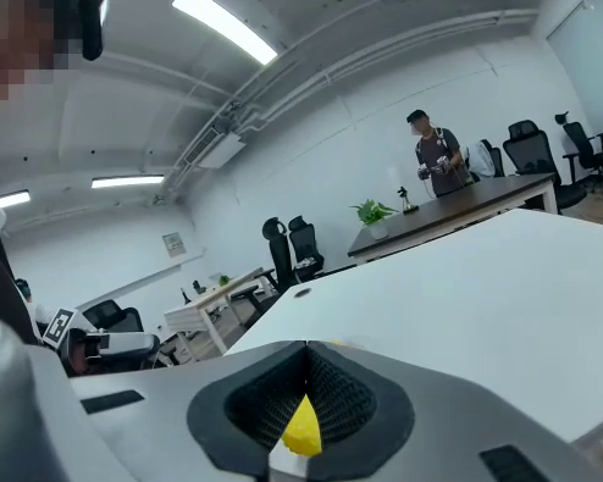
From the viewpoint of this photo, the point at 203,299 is 1.74 m away.
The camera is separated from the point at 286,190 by 3.50 m.
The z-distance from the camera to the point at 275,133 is 3.35 m.
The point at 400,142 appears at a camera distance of 2.46 m.
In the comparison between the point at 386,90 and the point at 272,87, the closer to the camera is the point at 386,90.
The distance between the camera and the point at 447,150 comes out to 1.54 m.
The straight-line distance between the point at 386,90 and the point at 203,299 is 3.84 m.
